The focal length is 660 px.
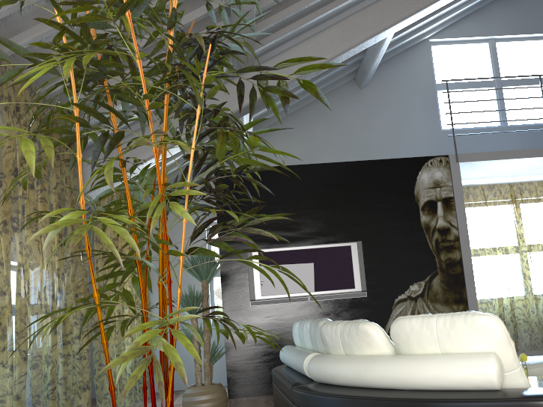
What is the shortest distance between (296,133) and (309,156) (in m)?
0.39

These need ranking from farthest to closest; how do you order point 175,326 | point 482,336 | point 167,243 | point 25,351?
point 25,351 → point 482,336 → point 175,326 → point 167,243

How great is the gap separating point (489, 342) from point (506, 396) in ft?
0.71

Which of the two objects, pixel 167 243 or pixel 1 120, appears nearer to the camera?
pixel 167 243

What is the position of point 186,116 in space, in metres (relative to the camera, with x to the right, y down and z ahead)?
(-0.28, -0.29, 2.19)

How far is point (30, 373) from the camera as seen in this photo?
25.4 ft

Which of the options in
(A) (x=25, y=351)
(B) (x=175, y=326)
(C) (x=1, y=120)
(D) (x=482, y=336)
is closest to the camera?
(B) (x=175, y=326)

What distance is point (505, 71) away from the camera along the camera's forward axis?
10.1 meters

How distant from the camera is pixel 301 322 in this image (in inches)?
156

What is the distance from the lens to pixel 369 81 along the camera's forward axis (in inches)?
381

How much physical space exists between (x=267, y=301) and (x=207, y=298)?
1.39m

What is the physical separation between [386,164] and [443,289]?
161 centimetres

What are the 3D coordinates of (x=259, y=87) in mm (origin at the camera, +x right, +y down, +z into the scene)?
(-36, -355, 2033)

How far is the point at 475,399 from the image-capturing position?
215cm

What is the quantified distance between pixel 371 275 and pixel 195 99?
19.3 ft

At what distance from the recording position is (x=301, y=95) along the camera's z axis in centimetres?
925

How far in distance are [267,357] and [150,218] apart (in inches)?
218

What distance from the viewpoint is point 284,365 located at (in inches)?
172

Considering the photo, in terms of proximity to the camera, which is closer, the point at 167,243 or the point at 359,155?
the point at 167,243

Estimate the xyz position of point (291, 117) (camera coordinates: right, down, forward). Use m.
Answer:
(0.30, -1.27, 9.74)

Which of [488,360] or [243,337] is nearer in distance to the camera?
[488,360]

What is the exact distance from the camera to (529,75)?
8159 mm

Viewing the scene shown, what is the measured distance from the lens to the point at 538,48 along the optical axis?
33.5 feet
